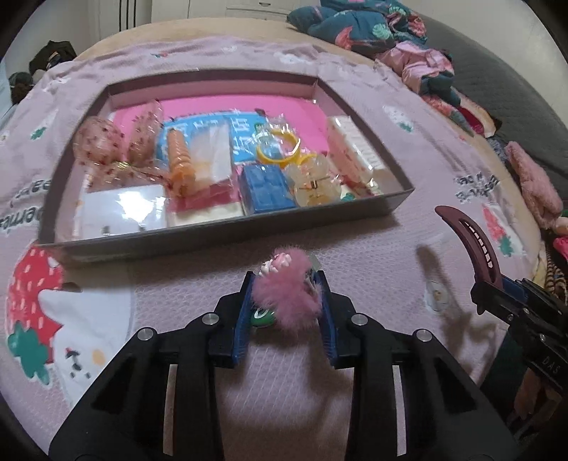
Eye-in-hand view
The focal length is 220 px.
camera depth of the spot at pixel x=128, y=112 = 19.1 cm.
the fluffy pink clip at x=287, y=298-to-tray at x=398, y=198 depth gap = 8.0 cm.
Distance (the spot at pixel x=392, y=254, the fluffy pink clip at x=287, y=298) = 12.2 cm.
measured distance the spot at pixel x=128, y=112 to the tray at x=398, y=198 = 31.2 cm.
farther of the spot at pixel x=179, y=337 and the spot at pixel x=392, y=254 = The spot at pixel x=392, y=254.
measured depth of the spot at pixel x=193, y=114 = 20.8 cm.
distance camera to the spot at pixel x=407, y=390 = 5.2 cm.
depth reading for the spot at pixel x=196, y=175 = 14.1 cm.
